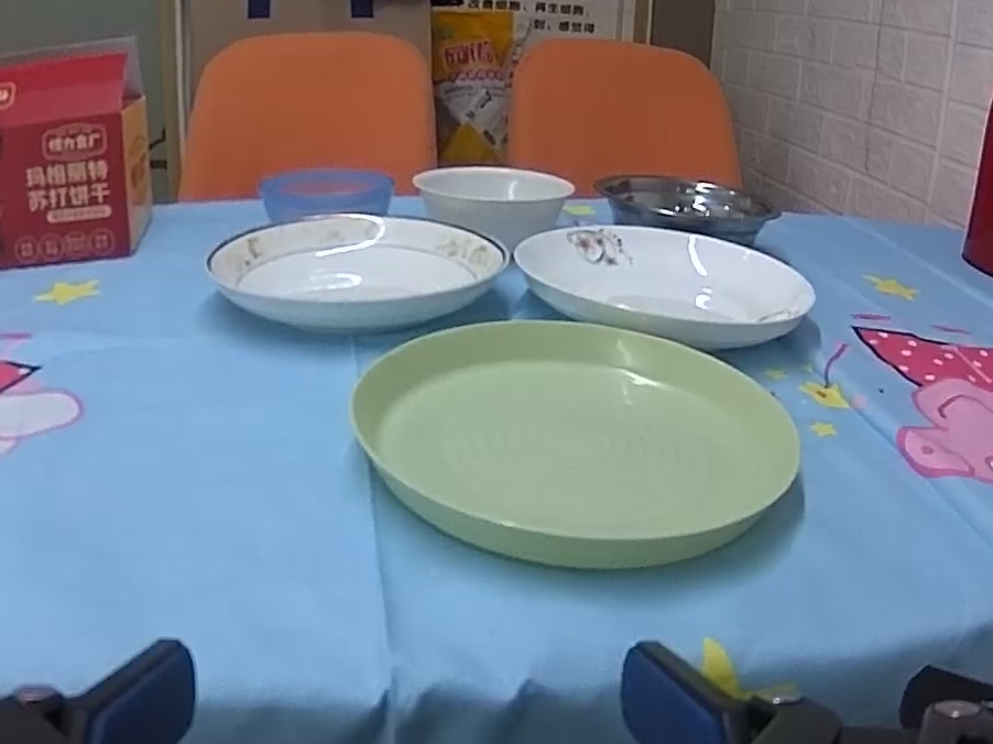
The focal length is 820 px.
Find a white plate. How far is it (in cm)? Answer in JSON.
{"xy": [711, 295], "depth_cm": 49.2}
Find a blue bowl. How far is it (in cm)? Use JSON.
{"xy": [290, 200], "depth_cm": 53.9}
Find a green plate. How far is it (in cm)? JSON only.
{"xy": [558, 444], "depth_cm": 33.0}
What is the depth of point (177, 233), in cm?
60.9
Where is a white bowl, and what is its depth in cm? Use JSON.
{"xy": [510, 206], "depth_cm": 52.0}
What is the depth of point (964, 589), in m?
0.249
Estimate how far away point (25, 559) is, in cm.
25.5
